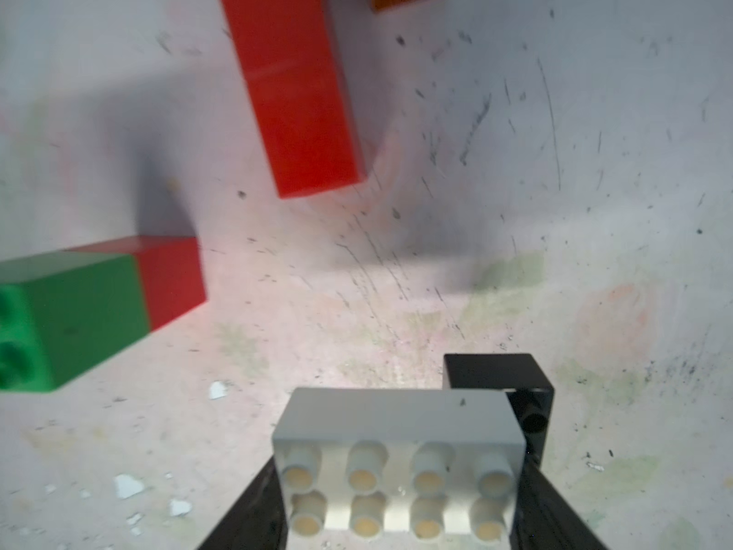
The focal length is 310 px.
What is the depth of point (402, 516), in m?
0.07
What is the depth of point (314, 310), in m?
0.16
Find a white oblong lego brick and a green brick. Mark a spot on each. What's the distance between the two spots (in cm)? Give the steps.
White oblong lego brick: at (494, 476), depth: about 7.2 cm
Green brick: at (45, 314), depth: about 9.1 cm
Offset across the image: about 13.0 cm
Depth offset = 9.1 - 7.2 = 1.9 cm
Distance = sqrt(offset across the image^2 + depth offset^2) = sqrt(13.0^2 + 1.9^2) = 13.1 cm
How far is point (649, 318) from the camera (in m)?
0.16
